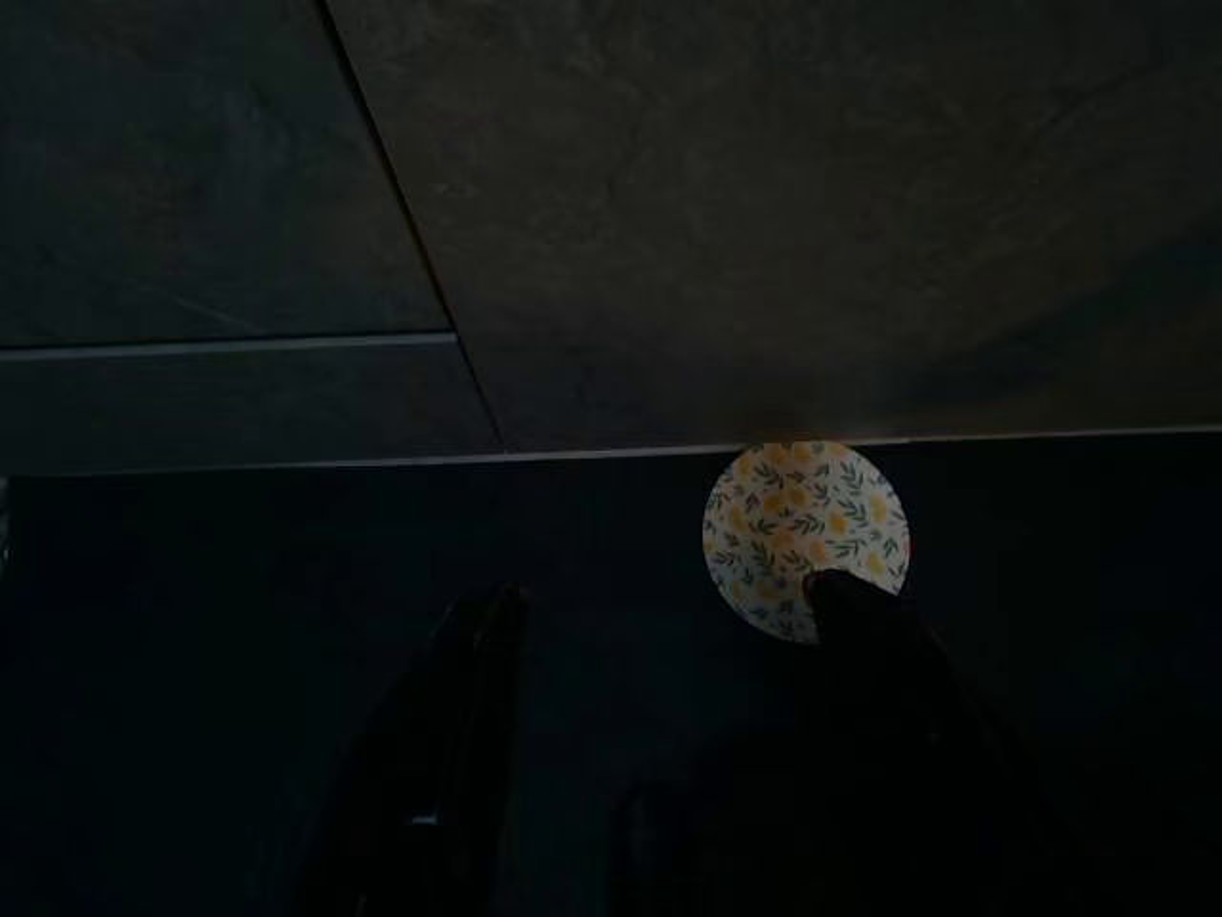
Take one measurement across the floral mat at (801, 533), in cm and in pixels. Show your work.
Real span ≈ 19.1 cm
Edge pixels: (713, 582), (890, 484)
Span in the image = √((890 − 713)² + (582 − 484)²) = 202 px
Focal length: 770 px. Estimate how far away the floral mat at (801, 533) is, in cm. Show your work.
Distance = focal length × real span ÷ span in the image = 770 × 19.1 ÷ 202 = 72.8 cm
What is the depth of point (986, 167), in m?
0.277
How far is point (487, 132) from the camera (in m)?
0.246
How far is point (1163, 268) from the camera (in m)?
0.364
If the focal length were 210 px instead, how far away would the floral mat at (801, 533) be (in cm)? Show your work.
Distance = focal length × real span ÷ span in the image = 210 × 19.1 ÷ 202 = 19.9 cm
